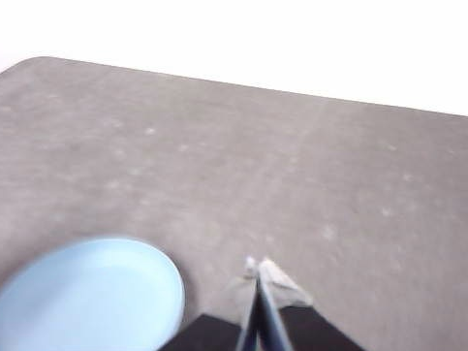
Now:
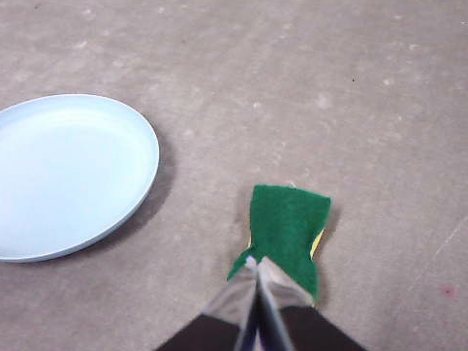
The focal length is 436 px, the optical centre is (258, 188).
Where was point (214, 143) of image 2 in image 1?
[232, 278]
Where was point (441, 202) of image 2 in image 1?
[443, 336]
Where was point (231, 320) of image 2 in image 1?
on the gripper
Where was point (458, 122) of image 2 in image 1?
[453, 252]
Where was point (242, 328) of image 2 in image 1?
on the gripper
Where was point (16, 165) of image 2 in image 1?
[57, 308]
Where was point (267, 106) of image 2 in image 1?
[279, 239]
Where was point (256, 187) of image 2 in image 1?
hidden
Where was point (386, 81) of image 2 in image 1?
[384, 212]
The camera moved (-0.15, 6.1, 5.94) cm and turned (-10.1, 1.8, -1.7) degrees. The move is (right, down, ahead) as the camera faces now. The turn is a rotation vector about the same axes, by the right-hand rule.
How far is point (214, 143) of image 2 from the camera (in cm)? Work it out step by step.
Same point in image 1: (232, 278)
Lens distortion: small
Corrected for the turn = (232, 278) rotated by (10.1, -1.8, 1.7) degrees = (217, 199)
Parallax in y = 199 - 143 = 56 px
Pixels from centre = 199 - 188 = 11 px
Depth = (focal length * move down - pixels from centre * move ahead) / parallax = (436 * 6.1 - 11 * 5.94) / 56 = (2659.6 - 65.34) / 56 = 2594.26 / 56 = 46.3 cm
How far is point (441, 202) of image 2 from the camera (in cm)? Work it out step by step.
Same point in image 1: (443, 336)
Lens distortion: small
Corrected for the turn = (443, 336) rotated by (10.1, -1.8, 1.7) degrees = (416, 258)
Parallax in y = 258 - 202 = 56 px
Pixels from centre = 258 - 188 = 70 px
Depth = (focal length * move down - pixels from centre * move ahead) / parallax = (436 * 6.1 - 70 * 5.94) / 56 = (2659.6 - 415.8) / 56 = 2243.8 / 56 = 40.1 cm
